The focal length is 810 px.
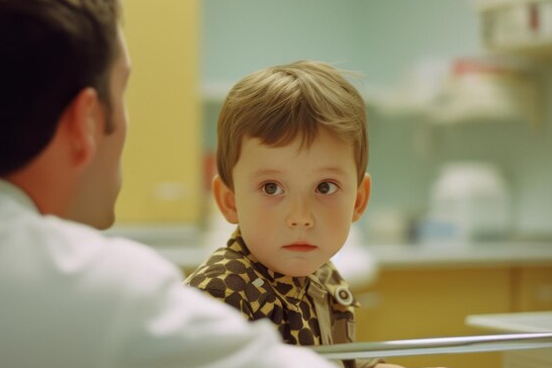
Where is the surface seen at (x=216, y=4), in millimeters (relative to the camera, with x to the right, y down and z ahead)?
(-188, -564, 2558)

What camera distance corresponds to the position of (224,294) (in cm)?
64

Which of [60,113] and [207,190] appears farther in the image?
[207,190]

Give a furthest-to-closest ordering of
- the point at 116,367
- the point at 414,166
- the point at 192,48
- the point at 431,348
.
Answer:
1. the point at 414,166
2. the point at 192,48
3. the point at 431,348
4. the point at 116,367

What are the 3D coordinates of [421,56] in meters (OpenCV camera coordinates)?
(0.49, -0.42, 2.72)

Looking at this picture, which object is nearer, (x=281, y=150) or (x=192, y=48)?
(x=281, y=150)

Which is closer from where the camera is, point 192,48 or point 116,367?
point 116,367

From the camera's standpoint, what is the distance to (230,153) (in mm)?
696

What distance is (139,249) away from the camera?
442 mm

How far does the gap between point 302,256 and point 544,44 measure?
5.57 feet

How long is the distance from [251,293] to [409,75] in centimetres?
211

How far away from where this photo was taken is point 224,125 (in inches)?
27.8

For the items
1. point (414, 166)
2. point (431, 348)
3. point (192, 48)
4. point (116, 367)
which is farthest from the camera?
point (414, 166)

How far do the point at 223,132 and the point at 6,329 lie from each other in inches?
13.3

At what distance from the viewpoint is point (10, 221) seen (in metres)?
0.43

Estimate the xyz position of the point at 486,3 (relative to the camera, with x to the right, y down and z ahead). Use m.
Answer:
(0.58, -0.50, 2.27)

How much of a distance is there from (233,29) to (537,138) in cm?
99

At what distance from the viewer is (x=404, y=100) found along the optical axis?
2.64m

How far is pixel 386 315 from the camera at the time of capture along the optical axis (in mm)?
1008

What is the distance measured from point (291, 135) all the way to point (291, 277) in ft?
0.41

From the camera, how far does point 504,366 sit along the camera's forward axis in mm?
576

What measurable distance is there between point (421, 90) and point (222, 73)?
2.06ft

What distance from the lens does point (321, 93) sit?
2.19ft
